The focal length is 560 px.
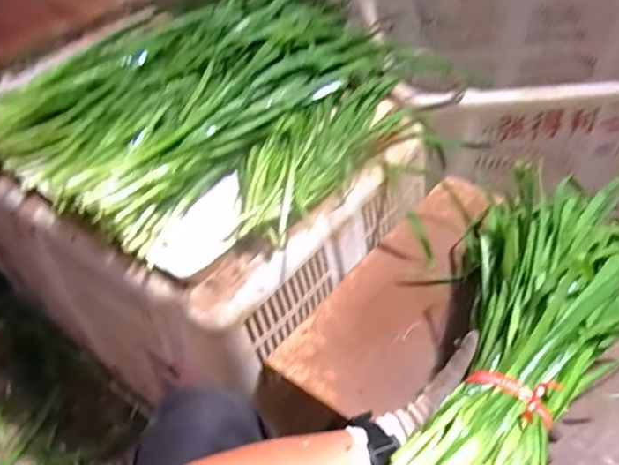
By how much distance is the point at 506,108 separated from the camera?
2.555 ft

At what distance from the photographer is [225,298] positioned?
548 mm

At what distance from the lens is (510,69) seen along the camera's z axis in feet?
4.090

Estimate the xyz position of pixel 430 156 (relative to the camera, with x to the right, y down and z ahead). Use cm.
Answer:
(17.9, -10.8, 81.3)

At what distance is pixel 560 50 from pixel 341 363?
992 millimetres

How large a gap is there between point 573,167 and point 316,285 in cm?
51.7

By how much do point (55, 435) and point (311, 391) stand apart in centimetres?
51.9

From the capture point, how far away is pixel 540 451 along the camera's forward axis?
38.5 centimetres

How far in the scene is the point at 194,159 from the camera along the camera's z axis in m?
0.616

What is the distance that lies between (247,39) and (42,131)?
271 mm

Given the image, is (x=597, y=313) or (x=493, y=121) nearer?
(x=597, y=313)

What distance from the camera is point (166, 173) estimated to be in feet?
1.963

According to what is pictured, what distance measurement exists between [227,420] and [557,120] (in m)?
0.646

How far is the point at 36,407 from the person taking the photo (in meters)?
0.902

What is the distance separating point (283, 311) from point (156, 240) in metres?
0.148

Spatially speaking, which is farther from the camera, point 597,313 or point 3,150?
point 3,150

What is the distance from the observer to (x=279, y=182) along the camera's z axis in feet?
1.983

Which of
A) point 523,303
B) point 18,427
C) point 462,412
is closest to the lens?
point 462,412

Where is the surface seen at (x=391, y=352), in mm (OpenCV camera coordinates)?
(90, 130, 582)

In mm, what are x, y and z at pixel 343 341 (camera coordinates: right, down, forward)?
(38, 120, 599)

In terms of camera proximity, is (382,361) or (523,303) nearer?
(523,303)

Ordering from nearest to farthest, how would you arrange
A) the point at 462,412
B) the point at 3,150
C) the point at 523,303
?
the point at 462,412
the point at 523,303
the point at 3,150

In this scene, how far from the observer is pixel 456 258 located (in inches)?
26.26
